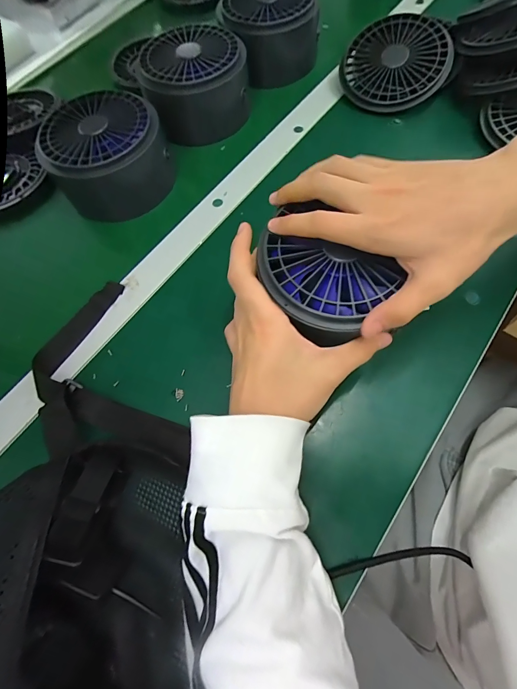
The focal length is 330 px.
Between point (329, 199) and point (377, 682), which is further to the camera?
point (377, 682)

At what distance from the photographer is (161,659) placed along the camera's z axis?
0.23 m

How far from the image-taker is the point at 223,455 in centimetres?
21.9

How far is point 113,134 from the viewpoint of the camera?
13.88 inches

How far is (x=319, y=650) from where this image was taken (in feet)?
0.63

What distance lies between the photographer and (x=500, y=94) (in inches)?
14.72

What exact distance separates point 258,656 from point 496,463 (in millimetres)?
342

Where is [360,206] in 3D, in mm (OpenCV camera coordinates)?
(74, -99, 237)

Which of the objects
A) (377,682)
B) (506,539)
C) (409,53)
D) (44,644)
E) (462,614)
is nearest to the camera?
(44,644)

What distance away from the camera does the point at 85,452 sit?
27.2 centimetres

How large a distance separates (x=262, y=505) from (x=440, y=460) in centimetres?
34.5

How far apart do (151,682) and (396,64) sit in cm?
64.8

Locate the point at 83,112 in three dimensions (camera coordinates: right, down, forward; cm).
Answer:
(-19.5, -25.9, 36.8)

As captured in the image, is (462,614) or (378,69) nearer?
(462,614)

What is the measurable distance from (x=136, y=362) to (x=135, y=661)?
221 mm

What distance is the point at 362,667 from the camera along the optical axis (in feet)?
1.68

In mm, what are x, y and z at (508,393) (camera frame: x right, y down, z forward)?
(355, 70, 467)

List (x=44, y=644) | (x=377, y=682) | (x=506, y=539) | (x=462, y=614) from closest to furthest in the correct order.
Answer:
(x=44, y=644), (x=506, y=539), (x=462, y=614), (x=377, y=682)

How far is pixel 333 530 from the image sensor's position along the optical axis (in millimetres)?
257

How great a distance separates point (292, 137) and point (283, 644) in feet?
1.63

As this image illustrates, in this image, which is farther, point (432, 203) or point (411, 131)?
point (411, 131)

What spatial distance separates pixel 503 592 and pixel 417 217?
0.26m

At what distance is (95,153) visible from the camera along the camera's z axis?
344mm
